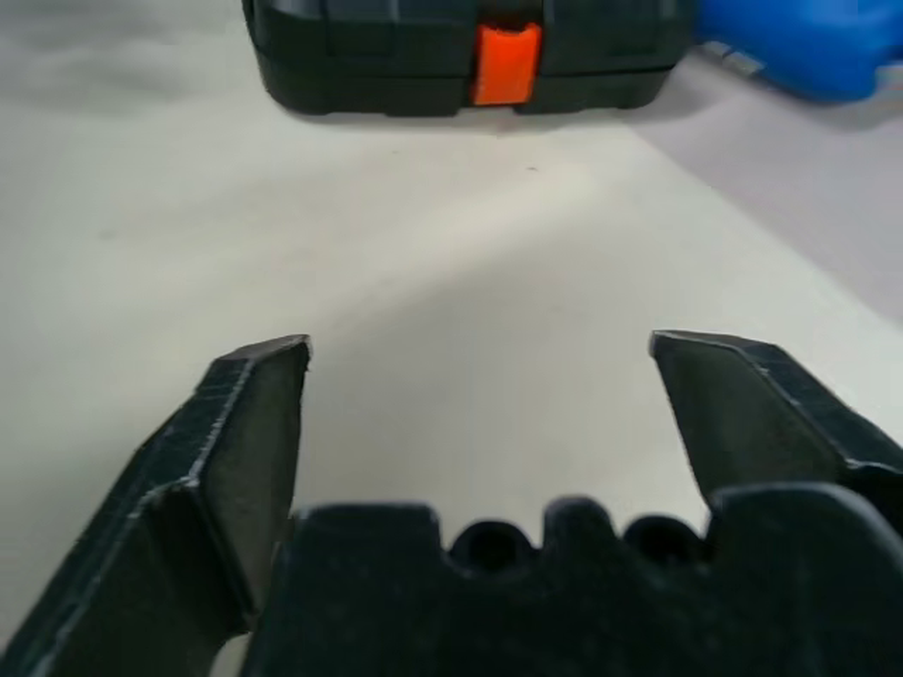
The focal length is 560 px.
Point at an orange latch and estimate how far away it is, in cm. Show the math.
Position in the image: (505, 52)
Endpoints: (504, 102), (509, 29)
Apparent size = √((509 - 504)² + (102 - 29)²) = 73 px
Physical size ≈ 3.2 cm
Depth = focal length · physical size / apparent size = 560 · 3.2 / 73 = 24.5 cm
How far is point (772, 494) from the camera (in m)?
0.051
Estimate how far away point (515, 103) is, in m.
0.277
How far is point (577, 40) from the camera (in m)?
0.257
